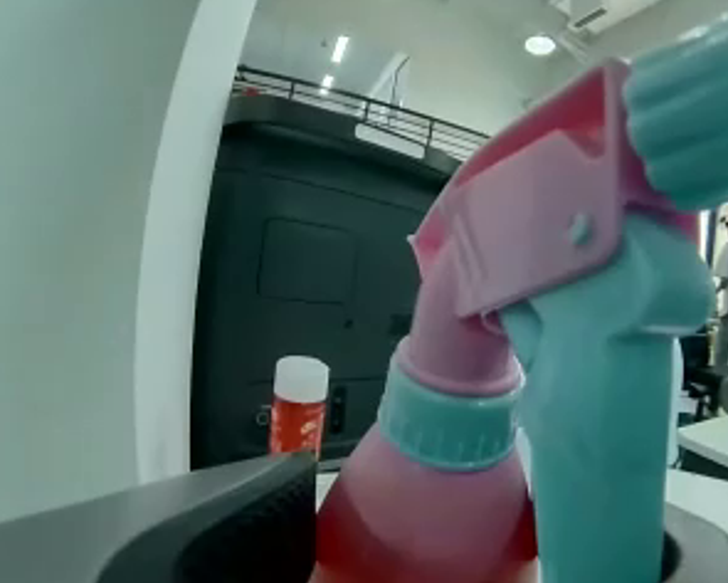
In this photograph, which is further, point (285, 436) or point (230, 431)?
point (230, 431)

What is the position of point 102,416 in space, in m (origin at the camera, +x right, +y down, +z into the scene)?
(-0.193, 0.090, 0.245)

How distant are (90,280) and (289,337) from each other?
37.1 centimetres

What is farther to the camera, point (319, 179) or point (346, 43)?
point (346, 43)

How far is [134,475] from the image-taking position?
25.6 centimetres

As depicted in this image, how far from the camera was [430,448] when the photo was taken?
0.085 metres

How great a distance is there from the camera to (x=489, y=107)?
5.753 m

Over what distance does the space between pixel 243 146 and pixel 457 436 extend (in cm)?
55.1

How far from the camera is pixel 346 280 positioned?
0.619 meters

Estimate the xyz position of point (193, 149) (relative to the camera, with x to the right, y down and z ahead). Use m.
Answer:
(-0.165, -0.133, 0.335)

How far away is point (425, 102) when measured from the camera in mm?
5548

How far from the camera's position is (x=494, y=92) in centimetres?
565.7

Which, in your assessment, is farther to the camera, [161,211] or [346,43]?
[346,43]

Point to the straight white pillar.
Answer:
(75, 196)

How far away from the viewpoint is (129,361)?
0.247m

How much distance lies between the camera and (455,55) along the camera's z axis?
528.6 cm

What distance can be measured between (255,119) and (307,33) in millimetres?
5900

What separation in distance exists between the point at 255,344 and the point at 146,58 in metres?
0.421
